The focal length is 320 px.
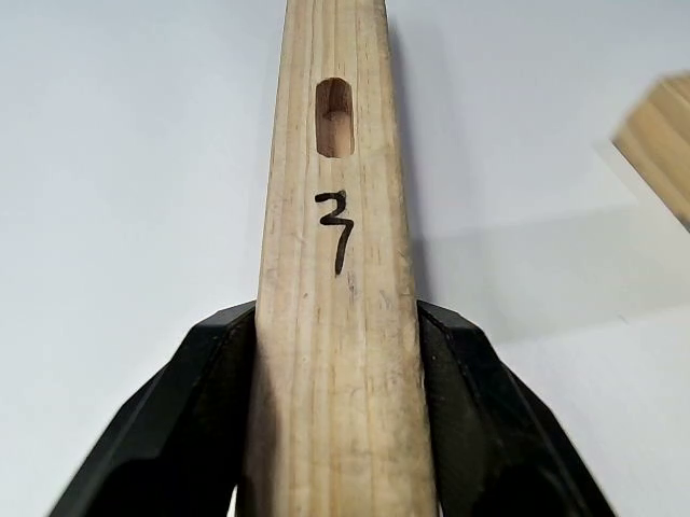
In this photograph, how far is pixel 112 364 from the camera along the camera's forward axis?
0.331 ft

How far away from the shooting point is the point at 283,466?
0.066m

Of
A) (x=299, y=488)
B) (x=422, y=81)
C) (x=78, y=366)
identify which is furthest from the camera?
(x=422, y=81)

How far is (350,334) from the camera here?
75 millimetres

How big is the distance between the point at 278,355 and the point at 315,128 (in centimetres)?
7.1

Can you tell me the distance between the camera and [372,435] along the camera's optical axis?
6.7 cm

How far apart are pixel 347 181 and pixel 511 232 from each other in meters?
0.064

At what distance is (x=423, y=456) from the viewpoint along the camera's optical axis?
67 millimetres

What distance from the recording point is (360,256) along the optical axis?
0.083 meters

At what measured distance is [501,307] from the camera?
4.17 inches

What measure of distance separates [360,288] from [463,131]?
0.315ft

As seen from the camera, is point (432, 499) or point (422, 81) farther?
point (422, 81)

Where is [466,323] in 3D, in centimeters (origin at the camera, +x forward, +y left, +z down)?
(7.1, -2.6, 0.9)

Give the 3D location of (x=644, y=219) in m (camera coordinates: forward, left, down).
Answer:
(0.118, -0.109, -0.023)

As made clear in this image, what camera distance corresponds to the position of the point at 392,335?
0.074m

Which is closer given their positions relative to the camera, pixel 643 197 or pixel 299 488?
pixel 299 488

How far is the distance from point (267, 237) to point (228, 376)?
0.038 meters

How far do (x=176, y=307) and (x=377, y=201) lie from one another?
7.5 cm

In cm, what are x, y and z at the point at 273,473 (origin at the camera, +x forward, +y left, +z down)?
(6.6, 1.4, 3.8)

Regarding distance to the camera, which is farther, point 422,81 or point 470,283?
point 422,81

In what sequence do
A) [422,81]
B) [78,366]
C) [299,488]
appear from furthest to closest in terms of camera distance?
[422,81] → [78,366] → [299,488]

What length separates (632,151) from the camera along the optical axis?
0.130 m
